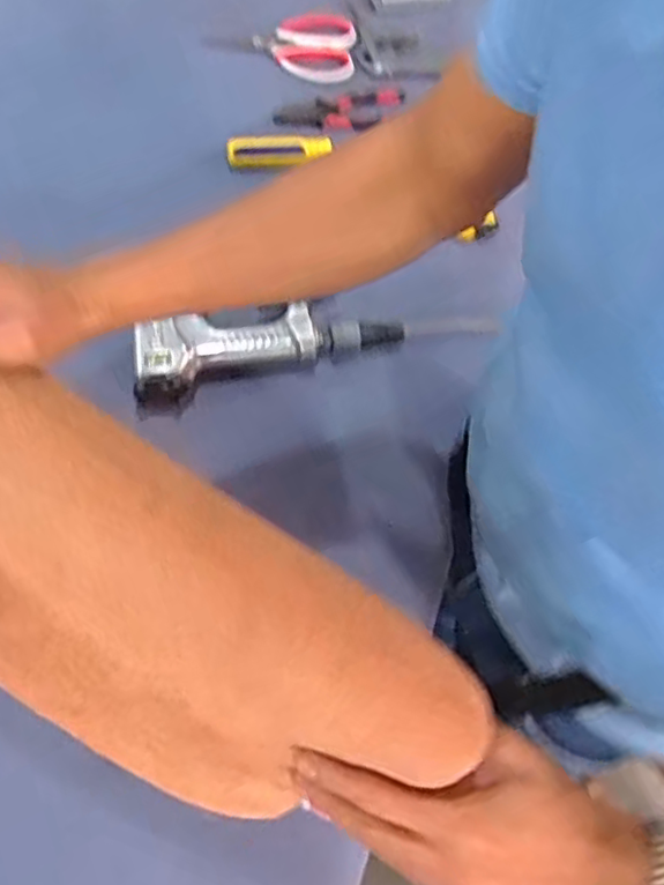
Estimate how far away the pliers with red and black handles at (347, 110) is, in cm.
82.6
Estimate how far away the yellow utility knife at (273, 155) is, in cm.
78.0
